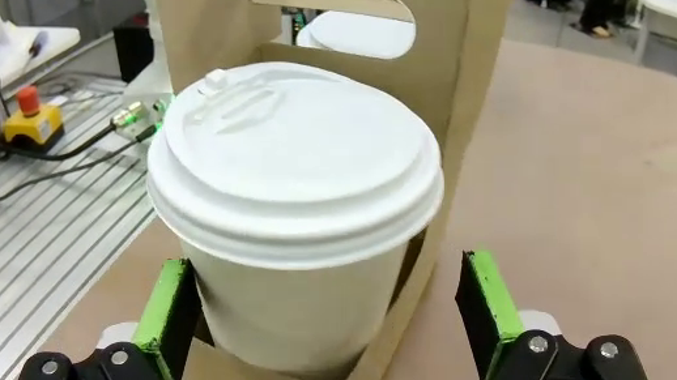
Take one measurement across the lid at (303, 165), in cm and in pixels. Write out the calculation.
Real size ≈ 7.5 cm
Opposite edges: (148, 165), (439, 165)
Size in pixels = 439 − 148 = 291 px
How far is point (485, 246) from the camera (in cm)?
33.4
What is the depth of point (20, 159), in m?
0.721
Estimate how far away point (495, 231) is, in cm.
34.6
